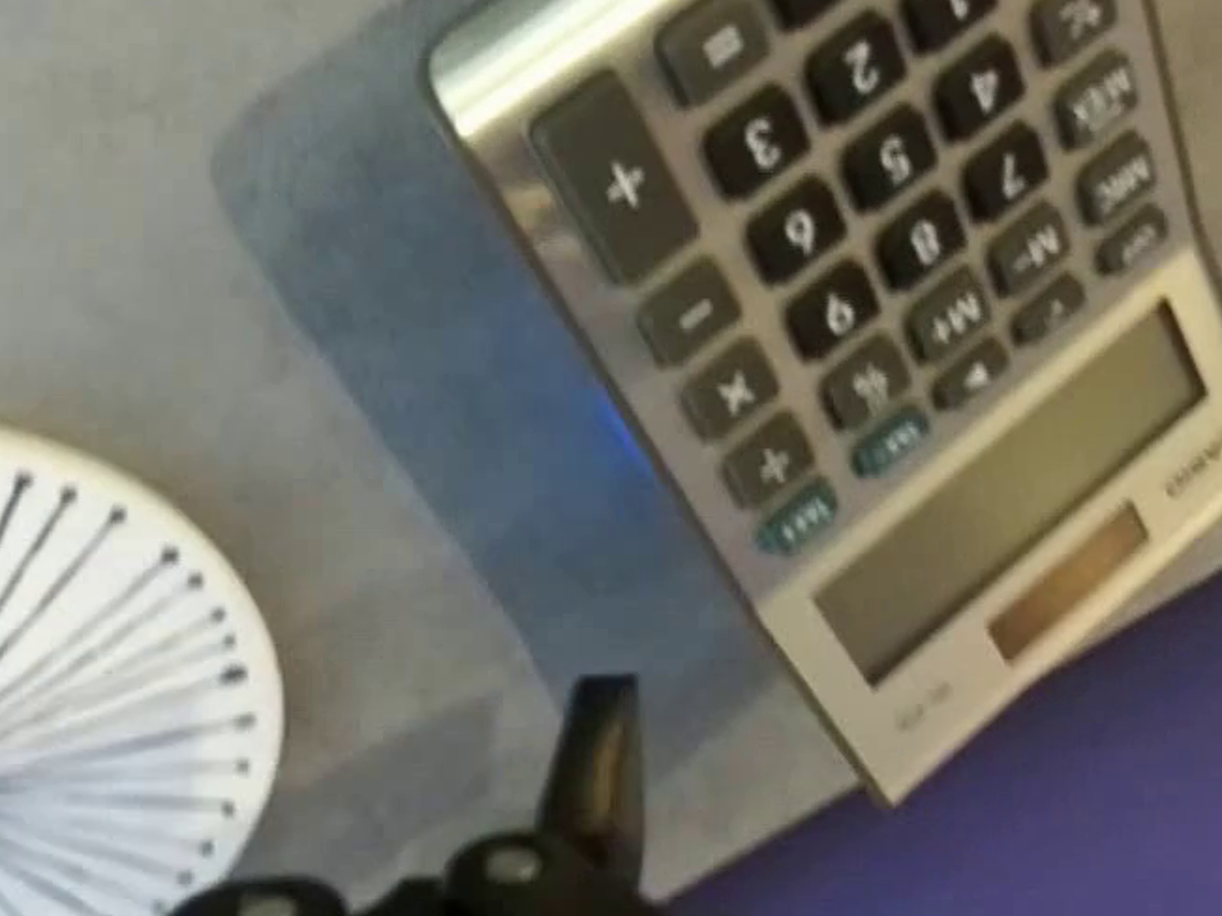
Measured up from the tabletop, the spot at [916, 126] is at 25 mm.
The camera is 184 mm above the tabletop.
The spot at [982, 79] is 25 mm above the tabletop.
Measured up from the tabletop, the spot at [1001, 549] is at 33 mm.
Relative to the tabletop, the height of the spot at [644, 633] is 0 mm.
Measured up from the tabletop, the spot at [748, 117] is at 24 mm.
